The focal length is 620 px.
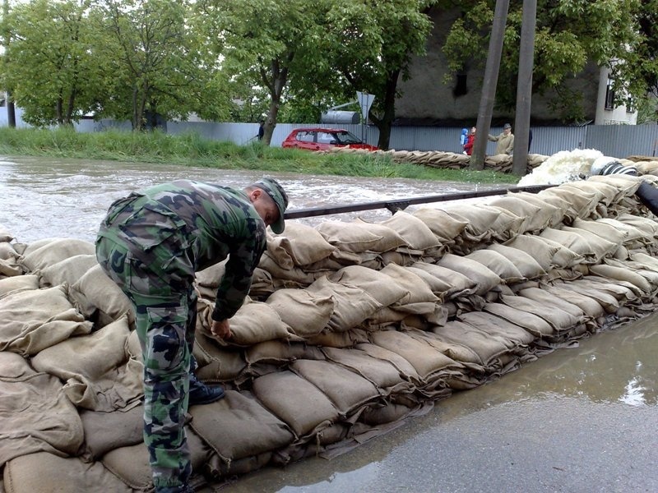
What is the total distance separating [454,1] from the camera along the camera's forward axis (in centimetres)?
2031

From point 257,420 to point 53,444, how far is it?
0.81 m

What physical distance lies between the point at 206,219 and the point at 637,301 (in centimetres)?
416

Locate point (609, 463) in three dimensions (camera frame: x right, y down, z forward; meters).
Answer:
(1.26, 0.97, 2.79)

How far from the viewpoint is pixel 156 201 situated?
2.25 metres

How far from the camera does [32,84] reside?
2364 cm

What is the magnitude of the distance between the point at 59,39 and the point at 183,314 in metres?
23.8

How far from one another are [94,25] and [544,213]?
814 inches

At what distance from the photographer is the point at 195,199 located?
234 centimetres

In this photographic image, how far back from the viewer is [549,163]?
777cm

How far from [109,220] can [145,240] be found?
197 mm

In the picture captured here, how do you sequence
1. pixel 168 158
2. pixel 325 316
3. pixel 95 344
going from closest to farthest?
1. pixel 95 344
2. pixel 325 316
3. pixel 168 158

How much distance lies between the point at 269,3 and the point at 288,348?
1459 cm

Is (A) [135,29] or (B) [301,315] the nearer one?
(B) [301,315]

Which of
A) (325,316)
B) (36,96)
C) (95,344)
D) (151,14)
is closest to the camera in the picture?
(95,344)

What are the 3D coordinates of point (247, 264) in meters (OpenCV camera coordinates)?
(-0.33, 0.07, 2.51)

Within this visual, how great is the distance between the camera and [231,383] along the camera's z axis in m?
2.91

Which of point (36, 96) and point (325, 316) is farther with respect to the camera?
point (36, 96)

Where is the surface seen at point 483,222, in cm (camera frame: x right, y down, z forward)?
(123, -19, 493)

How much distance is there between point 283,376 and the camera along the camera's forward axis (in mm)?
3033

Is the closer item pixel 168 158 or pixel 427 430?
pixel 427 430

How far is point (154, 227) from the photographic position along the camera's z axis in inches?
86.0

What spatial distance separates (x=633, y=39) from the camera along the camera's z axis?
60.3ft
